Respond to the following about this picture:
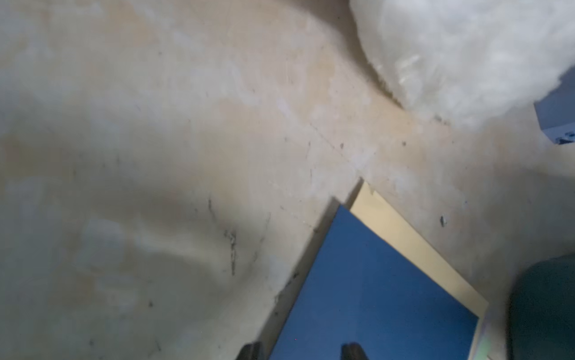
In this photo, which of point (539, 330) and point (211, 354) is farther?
point (539, 330)

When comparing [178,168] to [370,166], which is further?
[370,166]

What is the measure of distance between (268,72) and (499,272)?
0.644 ft

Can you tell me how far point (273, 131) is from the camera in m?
0.136

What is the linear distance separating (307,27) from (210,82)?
0.059m

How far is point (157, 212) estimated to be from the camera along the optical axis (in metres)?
0.112

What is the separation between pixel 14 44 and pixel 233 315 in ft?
0.371

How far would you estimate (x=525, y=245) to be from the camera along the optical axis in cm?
21.4

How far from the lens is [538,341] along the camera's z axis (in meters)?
0.172

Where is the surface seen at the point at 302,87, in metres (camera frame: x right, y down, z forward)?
(0.008, -0.042, 0.146)

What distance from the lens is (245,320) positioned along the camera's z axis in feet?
0.395

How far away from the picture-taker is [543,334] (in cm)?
17.0

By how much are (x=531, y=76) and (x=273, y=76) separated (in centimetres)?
10.2

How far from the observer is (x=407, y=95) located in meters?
0.134

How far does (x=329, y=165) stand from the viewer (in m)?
0.147

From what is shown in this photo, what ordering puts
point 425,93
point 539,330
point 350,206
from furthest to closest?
point 539,330, point 350,206, point 425,93

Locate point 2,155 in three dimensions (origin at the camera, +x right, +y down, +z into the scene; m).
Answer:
(-0.087, -0.007, 0.097)

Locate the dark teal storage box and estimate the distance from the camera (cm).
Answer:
(573, 336), 15.5 cm
